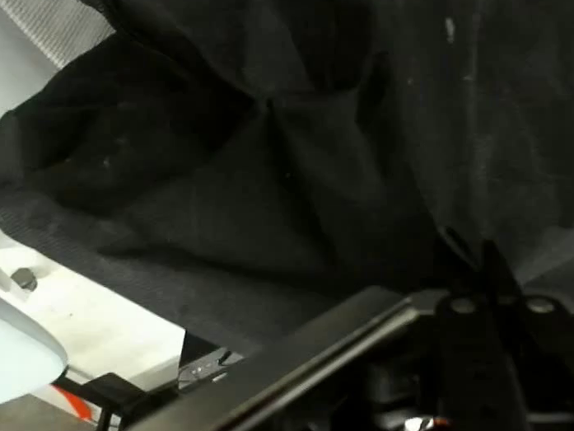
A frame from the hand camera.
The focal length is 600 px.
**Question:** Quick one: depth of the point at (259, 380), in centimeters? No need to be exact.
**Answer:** 10cm

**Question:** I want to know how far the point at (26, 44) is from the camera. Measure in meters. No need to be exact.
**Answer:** 0.32m

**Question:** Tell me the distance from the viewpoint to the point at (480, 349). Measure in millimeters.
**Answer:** 102mm

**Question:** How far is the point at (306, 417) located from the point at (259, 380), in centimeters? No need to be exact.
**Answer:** 1cm

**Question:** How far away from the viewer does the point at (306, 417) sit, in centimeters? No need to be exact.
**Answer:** 10cm

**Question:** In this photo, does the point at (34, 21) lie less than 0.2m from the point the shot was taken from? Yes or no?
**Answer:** No

